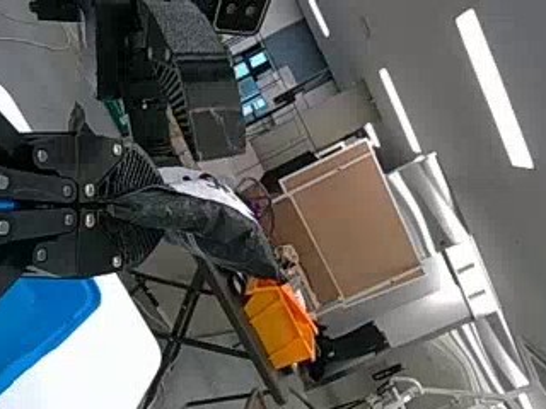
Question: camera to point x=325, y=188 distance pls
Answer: 346.8 centimetres.

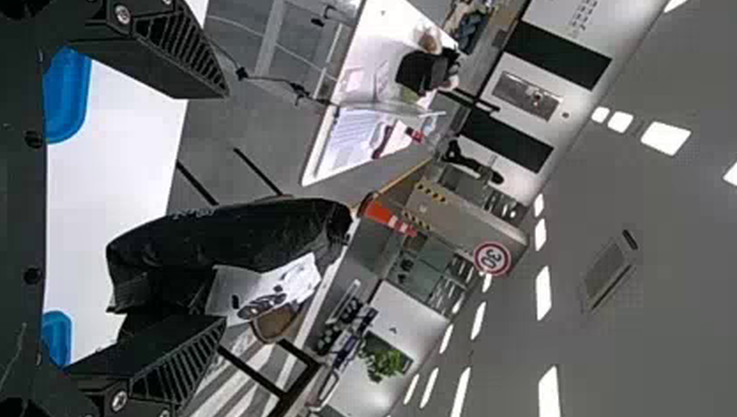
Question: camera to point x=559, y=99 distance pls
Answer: 877.7 centimetres.

